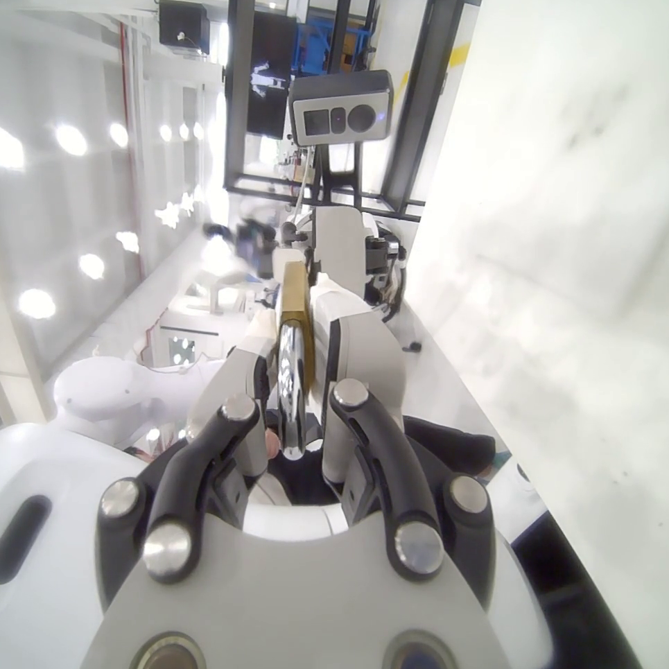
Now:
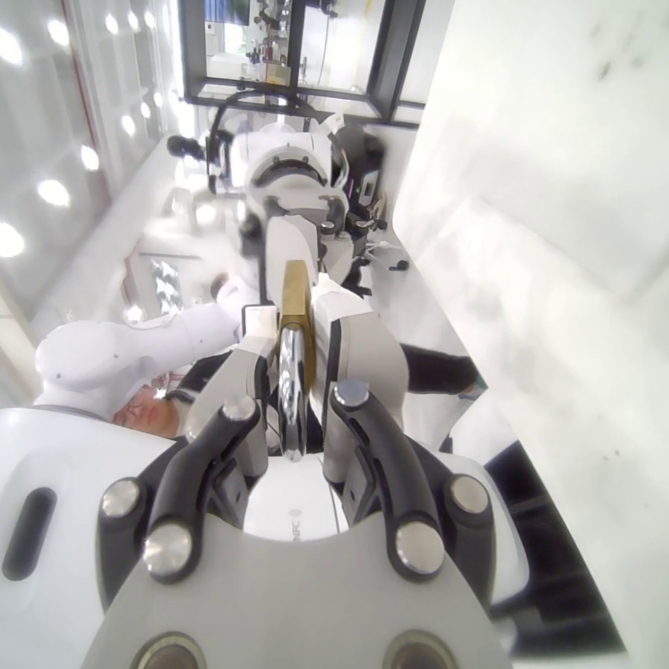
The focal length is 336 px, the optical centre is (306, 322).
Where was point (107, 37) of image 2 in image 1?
[160, 143]
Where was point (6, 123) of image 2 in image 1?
[61, 203]
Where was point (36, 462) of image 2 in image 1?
[38, 470]
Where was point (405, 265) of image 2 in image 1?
[417, 346]
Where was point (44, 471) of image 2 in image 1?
[44, 480]
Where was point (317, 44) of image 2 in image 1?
[339, 156]
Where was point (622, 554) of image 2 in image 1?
[647, 585]
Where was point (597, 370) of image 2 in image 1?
[597, 393]
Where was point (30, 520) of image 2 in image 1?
[21, 526]
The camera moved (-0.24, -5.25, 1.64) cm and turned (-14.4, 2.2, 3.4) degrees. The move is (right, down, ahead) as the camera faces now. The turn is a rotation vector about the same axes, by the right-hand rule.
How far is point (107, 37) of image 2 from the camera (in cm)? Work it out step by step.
Same point in image 1: (160, 143)
Lens distortion: too large to triangulate
Depth ≈ 401.5 cm
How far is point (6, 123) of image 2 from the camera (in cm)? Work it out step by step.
Same point in image 1: (61, 203)
Lens distortion: too large to triangulate
Depth ≈ 333.9 cm
